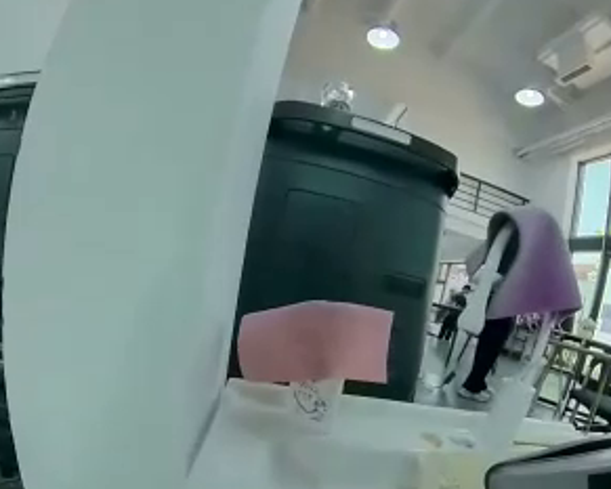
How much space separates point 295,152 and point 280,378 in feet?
1.607

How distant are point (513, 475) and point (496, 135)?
7139 millimetres

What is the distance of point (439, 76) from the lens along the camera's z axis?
5724 mm

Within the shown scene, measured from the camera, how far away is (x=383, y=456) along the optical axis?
0.338 metres

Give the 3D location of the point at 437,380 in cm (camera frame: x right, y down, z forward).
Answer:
(124.3, 120.6, 259.7)

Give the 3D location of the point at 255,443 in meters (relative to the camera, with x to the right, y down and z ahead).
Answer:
(-0.059, 0.220, 0.304)

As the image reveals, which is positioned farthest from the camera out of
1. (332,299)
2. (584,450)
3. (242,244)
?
(332,299)

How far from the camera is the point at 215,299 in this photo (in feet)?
1.066

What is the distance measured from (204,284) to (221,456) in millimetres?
174

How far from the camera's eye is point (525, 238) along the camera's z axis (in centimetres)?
32.6

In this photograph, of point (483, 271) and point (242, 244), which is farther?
point (242, 244)

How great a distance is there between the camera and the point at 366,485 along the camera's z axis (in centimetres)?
32.0

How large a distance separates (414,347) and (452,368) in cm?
286.4

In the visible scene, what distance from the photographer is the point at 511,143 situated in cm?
584.3

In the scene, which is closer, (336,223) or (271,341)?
(271,341)

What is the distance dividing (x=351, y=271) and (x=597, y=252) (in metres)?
6.083

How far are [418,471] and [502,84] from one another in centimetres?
710.3

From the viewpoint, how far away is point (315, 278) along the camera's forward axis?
2.201ft

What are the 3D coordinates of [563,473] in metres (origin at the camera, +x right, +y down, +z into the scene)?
(0.129, 0.101, 0.100)

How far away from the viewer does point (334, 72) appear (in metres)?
5.804

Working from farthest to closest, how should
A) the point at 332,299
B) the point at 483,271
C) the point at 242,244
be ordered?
the point at 332,299, the point at 242,244, the point at 483,271

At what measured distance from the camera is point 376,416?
423mm

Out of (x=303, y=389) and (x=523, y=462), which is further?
(x=303, y=389)
